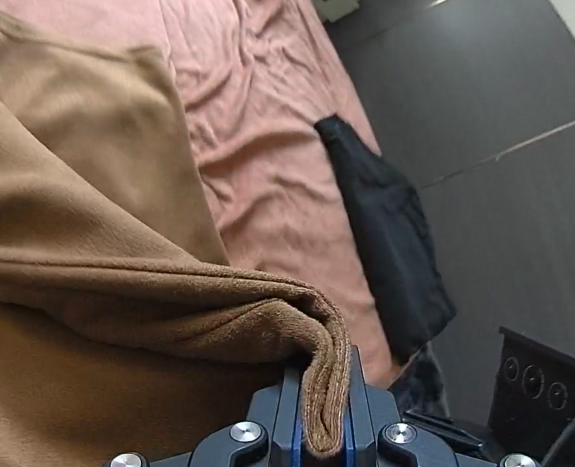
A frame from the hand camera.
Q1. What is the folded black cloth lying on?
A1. The pink fabric

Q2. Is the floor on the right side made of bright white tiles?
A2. No, the floor is dark grey.

Q3. I want to know how far the black garment @ (381, 220) is from the camera. No need to be exact.
A3. About 523 mm.

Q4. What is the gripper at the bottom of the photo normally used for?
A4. It is used to grasp and hold objects so they can be picked up or moved.

